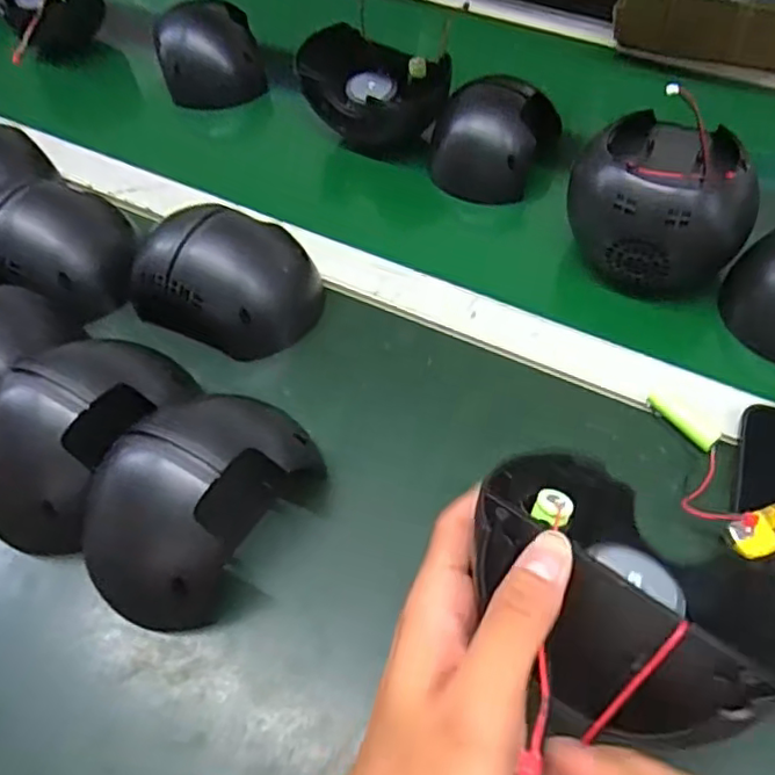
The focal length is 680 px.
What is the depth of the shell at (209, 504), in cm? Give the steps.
Opposite edges: (273, 405), (111, 607)
Actual size ≈ 13.8 cm
Apparent size = sqrt((273 - 111)^2 + (607 - 405)^2) = 259 px
Depth = focal length * actual size / apparent size = 680 * 13.8 / 259 = 36.2 cm
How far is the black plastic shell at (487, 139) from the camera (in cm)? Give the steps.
Opposite edges: (430, 139), (559, 139)
Actual size ≈ 10.8 cm
Apparent size = 559 - 430 = 129 px
Depth = focal length * actual size / apparent size = 680 * 10.8 / 129 = 56.9 cm
